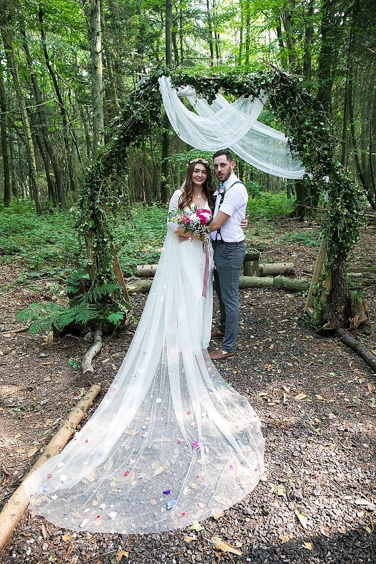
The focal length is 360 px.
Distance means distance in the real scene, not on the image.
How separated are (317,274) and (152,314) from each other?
8.26 feet

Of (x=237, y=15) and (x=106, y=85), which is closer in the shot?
(x=106, y=85)

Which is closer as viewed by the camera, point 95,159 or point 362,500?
point 362,500

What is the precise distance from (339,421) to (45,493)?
2.45m

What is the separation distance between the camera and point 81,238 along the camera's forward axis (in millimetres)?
4793

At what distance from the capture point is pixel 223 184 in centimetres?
402

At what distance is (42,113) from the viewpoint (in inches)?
590

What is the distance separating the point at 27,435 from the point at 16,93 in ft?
39.3

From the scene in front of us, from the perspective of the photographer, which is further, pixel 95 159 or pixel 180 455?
pixel 95 159

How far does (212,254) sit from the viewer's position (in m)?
4.32

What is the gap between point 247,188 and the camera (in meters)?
15.9

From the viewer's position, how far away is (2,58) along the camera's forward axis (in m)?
14.5

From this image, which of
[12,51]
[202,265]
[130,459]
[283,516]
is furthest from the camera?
[12,51]

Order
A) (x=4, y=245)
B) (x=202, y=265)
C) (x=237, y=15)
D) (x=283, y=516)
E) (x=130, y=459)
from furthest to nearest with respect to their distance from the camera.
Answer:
(x=237, y=15), (x=4, y=245), (x=202, y=265), (x=130, y=459), (x=283, y=516)

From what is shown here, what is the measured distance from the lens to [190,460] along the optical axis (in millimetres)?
2721

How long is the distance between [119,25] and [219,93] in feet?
30.1

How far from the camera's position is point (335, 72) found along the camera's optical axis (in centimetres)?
914

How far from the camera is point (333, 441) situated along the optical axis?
9.83ft

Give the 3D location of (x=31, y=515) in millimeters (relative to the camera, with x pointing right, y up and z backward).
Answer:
(-988, -1473, -2291)

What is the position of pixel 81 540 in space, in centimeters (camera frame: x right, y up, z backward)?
(-63, -153, -215)

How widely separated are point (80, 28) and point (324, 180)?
430 inches

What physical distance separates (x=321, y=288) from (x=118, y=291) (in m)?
2.74

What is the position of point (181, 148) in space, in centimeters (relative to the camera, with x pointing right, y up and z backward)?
(-30, 664, -1797)
